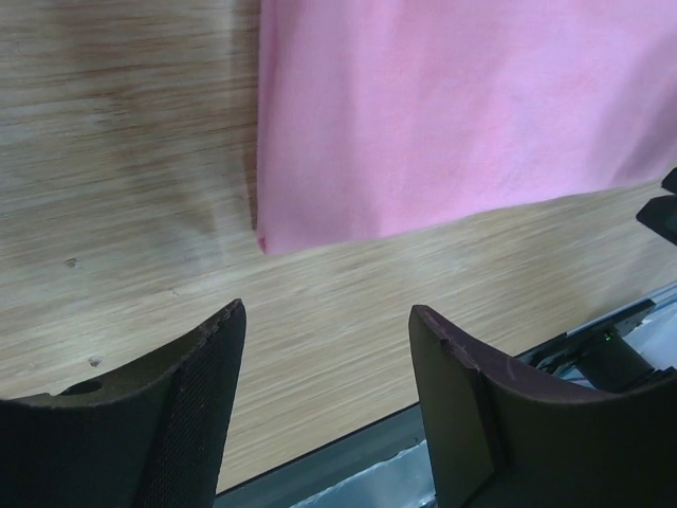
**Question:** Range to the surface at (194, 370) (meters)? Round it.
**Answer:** 0.09 meters or so.

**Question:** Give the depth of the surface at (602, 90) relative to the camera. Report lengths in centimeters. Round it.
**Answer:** I'd estimate 17 centimeters.

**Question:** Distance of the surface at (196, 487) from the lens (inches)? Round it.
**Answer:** It's roughly 4 inches from the lens.

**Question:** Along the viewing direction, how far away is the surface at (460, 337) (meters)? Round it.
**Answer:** It's roughly 0.11 meters from the lens.

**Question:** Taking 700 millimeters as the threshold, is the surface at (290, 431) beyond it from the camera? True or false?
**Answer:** false

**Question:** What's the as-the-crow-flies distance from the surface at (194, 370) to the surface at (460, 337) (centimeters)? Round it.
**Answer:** Estimated: 7 centimeters.

